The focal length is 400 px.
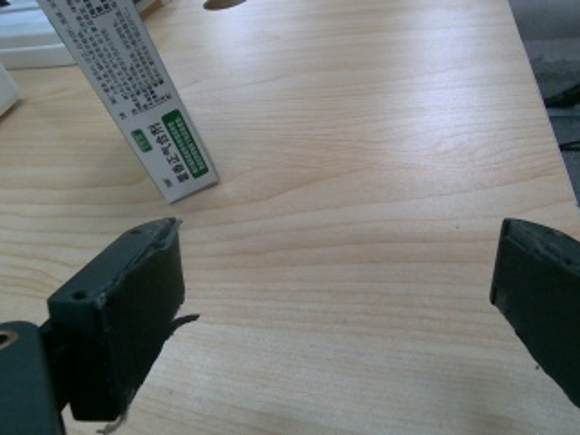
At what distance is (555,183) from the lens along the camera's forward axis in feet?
0.52

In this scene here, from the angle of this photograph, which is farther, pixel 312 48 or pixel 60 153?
pixel 312 48

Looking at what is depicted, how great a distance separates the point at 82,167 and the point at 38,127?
0.260 ft

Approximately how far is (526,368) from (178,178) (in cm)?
15.7

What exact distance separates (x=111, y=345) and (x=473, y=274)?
0.391 feet

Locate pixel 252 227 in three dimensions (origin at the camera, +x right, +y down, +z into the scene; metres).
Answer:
(-0.016, 0.004, 0.175)

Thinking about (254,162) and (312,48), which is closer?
(254,162)

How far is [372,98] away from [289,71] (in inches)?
2.78

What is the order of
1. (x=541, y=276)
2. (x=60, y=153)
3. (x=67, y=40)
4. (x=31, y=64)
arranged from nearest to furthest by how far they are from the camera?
(x=541, y=276) → (x=67, y=40) → (x=60, y=153) → (x=31, y=64)

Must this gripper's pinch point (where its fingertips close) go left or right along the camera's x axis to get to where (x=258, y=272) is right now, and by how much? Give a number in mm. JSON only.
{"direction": "left", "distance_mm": 26}

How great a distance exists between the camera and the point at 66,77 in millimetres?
336

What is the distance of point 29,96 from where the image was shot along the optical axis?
320 mm

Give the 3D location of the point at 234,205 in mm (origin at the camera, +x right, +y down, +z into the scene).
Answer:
(-26, -6, 187)

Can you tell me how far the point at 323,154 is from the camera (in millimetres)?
199

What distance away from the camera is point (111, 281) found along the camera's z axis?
0.224 feet

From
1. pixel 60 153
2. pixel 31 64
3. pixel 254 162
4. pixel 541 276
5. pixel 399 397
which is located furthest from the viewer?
pixel 31 64

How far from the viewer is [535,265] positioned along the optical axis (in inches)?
3.01

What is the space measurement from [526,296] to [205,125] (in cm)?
20.3

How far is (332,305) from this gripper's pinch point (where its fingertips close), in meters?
0.04

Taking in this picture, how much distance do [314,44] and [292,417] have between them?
25.5 cm

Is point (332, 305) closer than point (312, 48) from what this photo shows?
Yes

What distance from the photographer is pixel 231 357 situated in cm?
13.5

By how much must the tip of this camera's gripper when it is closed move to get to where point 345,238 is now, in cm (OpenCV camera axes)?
(0.9, 0.2, 4.8)

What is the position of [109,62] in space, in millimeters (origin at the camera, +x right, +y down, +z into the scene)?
(-66, -57, 147)

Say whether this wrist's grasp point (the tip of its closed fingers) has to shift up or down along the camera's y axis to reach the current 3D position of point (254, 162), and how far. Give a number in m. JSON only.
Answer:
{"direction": "up", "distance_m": 0.035}

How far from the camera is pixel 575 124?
1.09 meters

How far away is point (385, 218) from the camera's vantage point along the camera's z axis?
0.16 metres
